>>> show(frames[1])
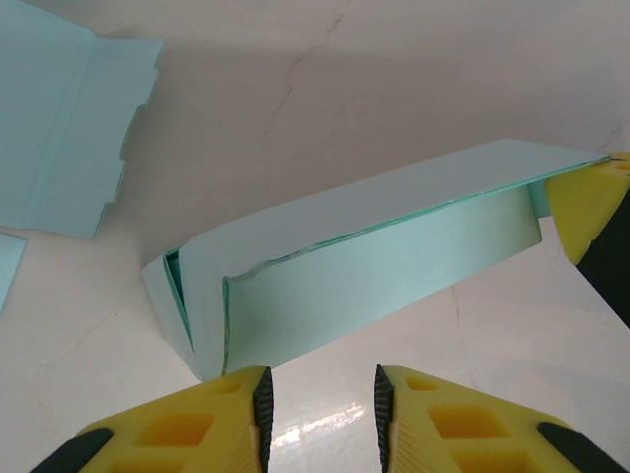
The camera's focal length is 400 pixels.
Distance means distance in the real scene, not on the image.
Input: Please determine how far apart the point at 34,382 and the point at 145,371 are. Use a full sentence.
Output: The point at 34,382 and the point at 145,371 sit about 1.8 in from each other.
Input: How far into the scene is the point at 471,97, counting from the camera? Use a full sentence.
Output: Along the camera's viewing axis, the point at 471,97 is 11.9 in out.
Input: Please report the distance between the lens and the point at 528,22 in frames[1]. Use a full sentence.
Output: From where the picture was taken, the point at 528,22 in frames[1] is about 13.4 in away.
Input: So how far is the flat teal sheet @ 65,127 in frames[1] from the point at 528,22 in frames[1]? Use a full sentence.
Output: As the crow flies, the flat teal sheet @ 65,127 in frames[1] to the point at 528,22 in frames[1] is 14.4 in.
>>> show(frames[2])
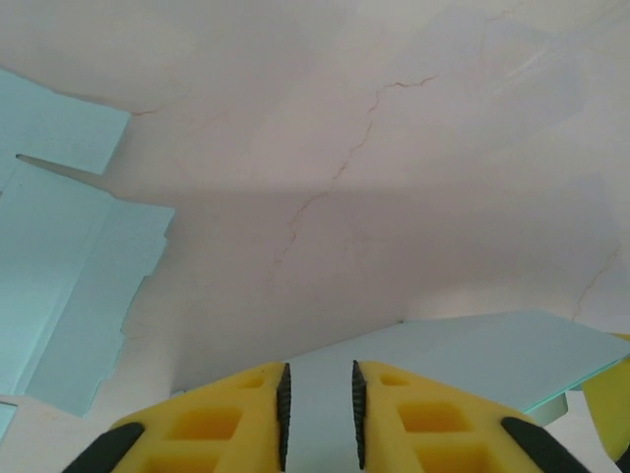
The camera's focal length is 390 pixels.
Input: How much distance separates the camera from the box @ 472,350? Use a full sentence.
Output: The distance from the camera to the box @ 472,350 comes out to 6.1 in.
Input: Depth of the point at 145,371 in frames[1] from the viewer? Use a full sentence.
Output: From where the picture was taken, the point at 145,371 in frames[1] is about 7.5 in away.
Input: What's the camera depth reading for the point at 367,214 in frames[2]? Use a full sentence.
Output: In camera coordinates, the point at 367,214 in frames[2] has a depth of 10.5 in.
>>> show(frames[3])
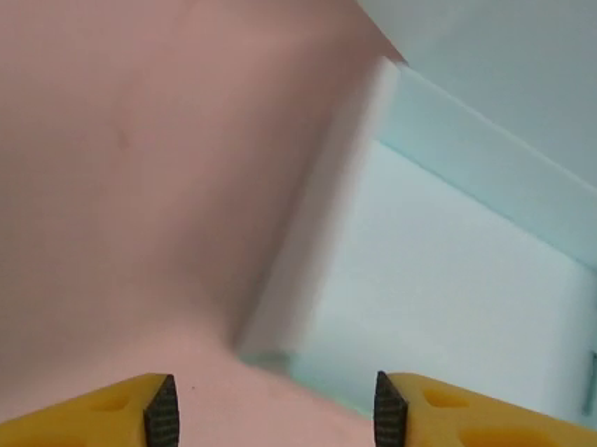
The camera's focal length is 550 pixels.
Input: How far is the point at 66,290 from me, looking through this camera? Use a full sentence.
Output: The estimated depth of the point at 66,290 from the camera is 6.5 in.
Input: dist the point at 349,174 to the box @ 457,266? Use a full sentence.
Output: Taking depth into account, the point at 349,174 and the box @ 457,266 are 2.7 in apart.
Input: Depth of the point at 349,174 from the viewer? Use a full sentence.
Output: The range from the camera to the point at 349,174 is 7.3 in.
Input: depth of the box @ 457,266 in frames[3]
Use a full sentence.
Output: The distance between the lens and the box @ 457,266 in frames[3] is 8.8 in.
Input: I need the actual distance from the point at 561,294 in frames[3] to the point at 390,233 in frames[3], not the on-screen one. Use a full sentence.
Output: A straight line from the point at 561,294 in frames[3] to the point at 390,233 in frames[3] would be 3.4 in long.
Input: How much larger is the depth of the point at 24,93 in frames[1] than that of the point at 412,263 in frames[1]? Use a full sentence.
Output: The front-to-back separation from the point at 412,263 in frames[1] back to the point at 24,93 in frames[1] is 1.4 in.
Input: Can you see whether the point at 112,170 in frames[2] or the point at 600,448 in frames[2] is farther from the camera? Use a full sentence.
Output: Looking at the point at 112,170 in frames[2] and the point at 600,448 in frames[2], the one further back is the point at 600,448 in frames[2].
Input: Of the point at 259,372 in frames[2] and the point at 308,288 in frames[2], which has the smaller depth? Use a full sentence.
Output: Out of the point at 259,372 in frames[2] and the point at 308,288 in frames[2], closest to the camera is the point at 259,372 in frames[2].
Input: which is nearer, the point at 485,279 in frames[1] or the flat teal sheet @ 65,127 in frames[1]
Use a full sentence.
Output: Of the flat teal sheet @ 65,127 in frames[1] and the point at 485,279 in frames[1], the one nearer the lens is the flat teal sheet @ 65,127 in frames[1].
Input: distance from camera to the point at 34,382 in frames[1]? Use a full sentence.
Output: From the lens, the point at 34,382 in frames[1] is about 6.8 in away.
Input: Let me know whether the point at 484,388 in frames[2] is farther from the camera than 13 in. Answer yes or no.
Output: no
